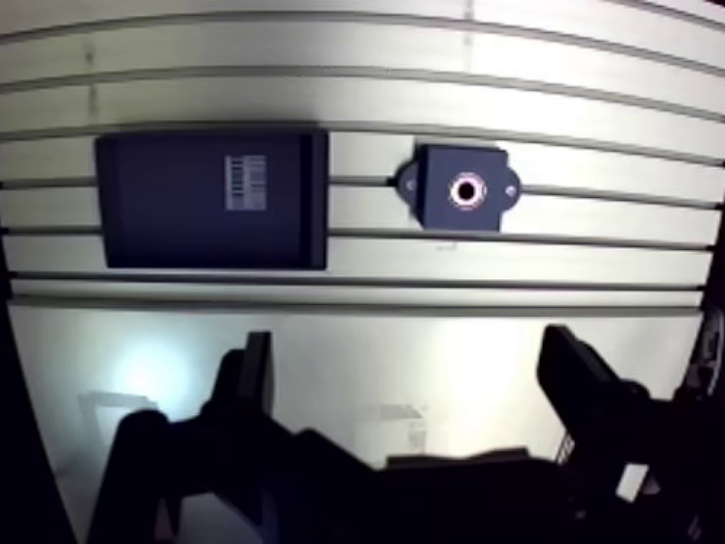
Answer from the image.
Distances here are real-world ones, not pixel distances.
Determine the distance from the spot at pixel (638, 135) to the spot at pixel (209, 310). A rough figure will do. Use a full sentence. The spot at pixel (638, 135) and the spot at pixel (209, 310) are 469 millimetres apart.
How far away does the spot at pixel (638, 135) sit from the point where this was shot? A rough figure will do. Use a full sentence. The camera sees the spot at pixel (638, 135) at a depth of 506 millimetres.
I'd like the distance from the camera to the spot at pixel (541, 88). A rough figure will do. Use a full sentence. The photo places the spot at pixel (541, 88) at a depth of 489 millimetres.
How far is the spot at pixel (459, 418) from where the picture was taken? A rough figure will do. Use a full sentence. In camera coordinates, the spot at pixel (459, 418) has a depth of 600 millimetres.
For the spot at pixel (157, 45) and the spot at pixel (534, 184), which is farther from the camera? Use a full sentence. Of the spot at pixel (157, 45) and the spot at pixel (534, 184), the one sitting further away is the spot at pixel (534, 184).
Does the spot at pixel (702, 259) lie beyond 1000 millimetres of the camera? no
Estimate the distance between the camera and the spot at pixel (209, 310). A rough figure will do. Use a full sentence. The estimated depth of the spot at pixel (209, 310) from the camera is 529 millimetres.
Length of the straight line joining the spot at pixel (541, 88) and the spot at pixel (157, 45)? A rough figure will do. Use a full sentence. Measured point to point, the spot at pixel (541, 88) and the spot at pixel (157, 45) are 357 millimetres apart.
